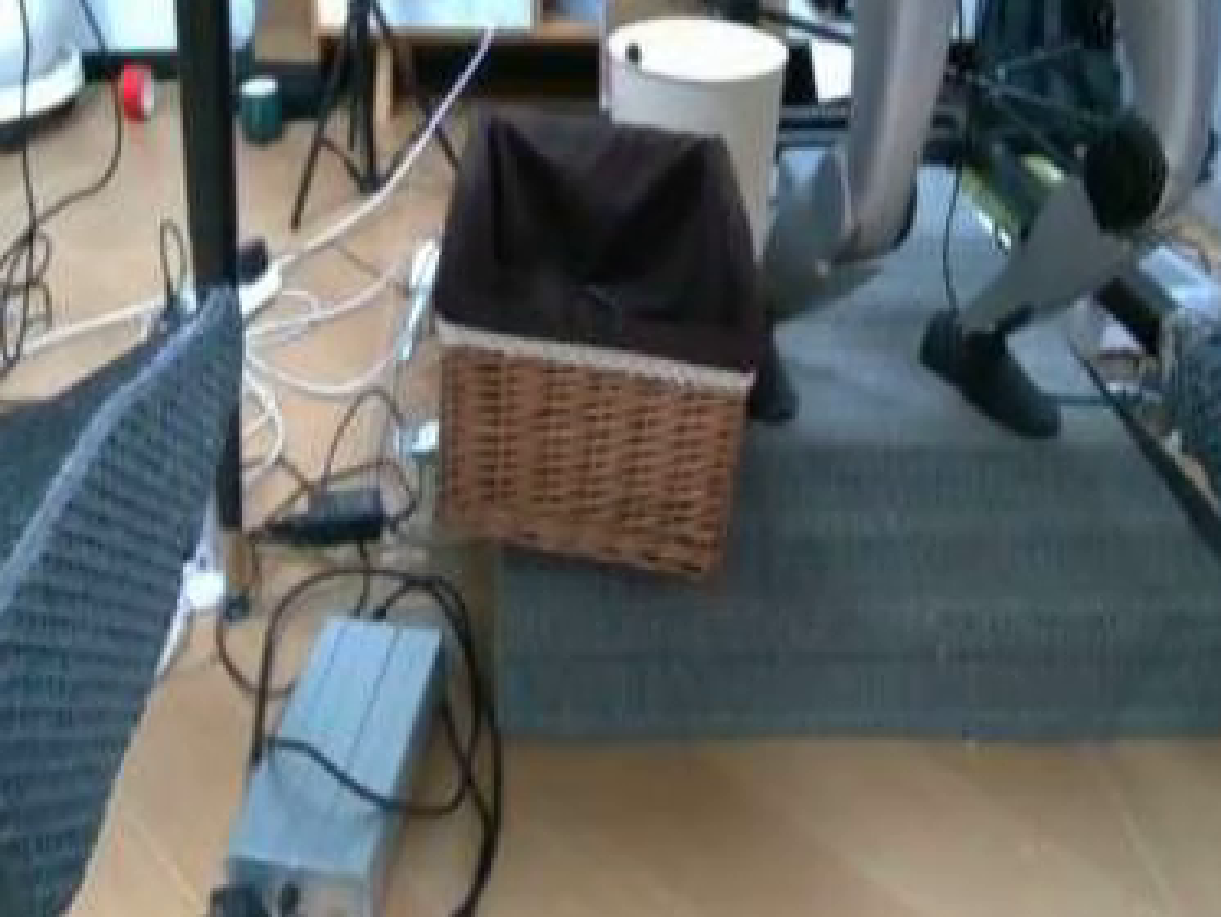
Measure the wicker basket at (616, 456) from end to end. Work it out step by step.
Actual size ≈ 28.7 cm
Endpoints: (444, 426), (731, 477)
Apparent size = √((731 - 444)² + (477 - 426)²) = 291 px
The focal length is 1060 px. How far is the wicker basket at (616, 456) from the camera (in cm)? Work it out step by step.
Distance from the camera = focal length × actual size / apparent size = 1060 × 28.7 / 291 = 104.5 cm
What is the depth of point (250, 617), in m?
1.218
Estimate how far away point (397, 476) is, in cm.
140.9
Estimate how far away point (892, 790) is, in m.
1.051
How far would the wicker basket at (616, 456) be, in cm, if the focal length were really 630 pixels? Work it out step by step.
Distance from the camera = focal length × actual size / apparent size = 630 × 28.7 / 291 = 62.1 cm
